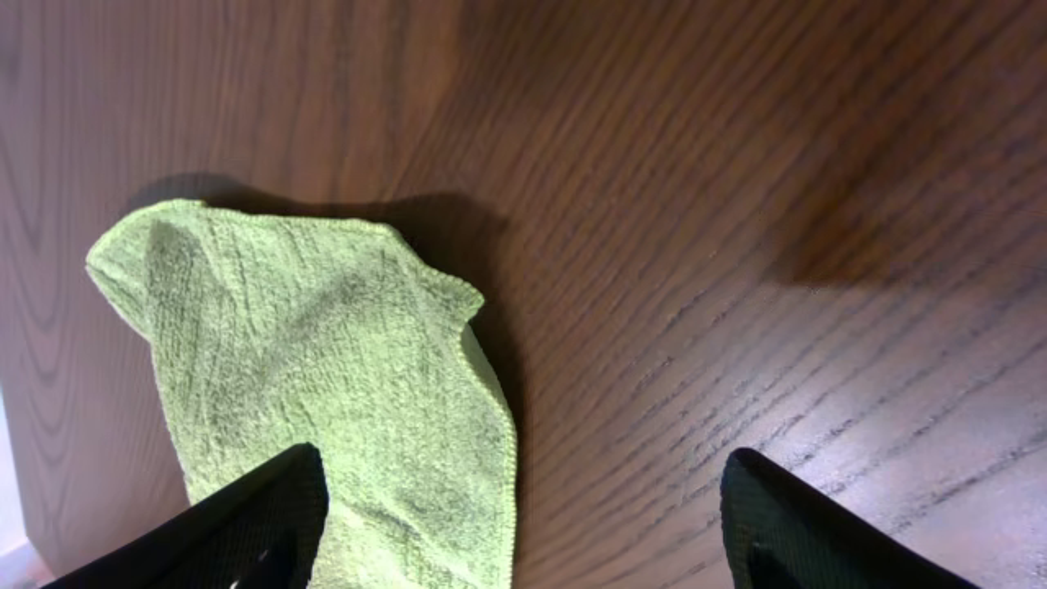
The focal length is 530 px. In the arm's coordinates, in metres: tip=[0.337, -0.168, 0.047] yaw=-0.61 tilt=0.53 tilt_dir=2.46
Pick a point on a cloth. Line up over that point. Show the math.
Cloth: pixel (303, 326)
Where the gripper would land: (632, 349)
Offset right in the image ≈ -0.127 m
Offset up in the image ≈ -0.022 m, ignoring height (the point only appears above the landing spot because of the viewpoint)
Image right, in the arm's axes = (cos(yaw), sin(yaw)) = (cos(-0.61), sin(-0.61)) = (0.820, -0.573)
Image up, in the arm's axes = (-sin(yaw), cos(yaw)) = (0.573, 0.820)
Move = offset right × image right + offset up × image up = -0.127 × (0.820, -0.573) + (-0.022) × (0.573, 0.820) = (-0.117, 0.055) m
Goal = tip + move = (0.337, -0.168) + (-0.117, 0.055) = (0.220, -0.113) m
Distance to move = √((-0.117)² + 0.055²) = 0.129 m
Lined up before moving (within 0.02 m)? 0.129 ≥ 0.02, so no
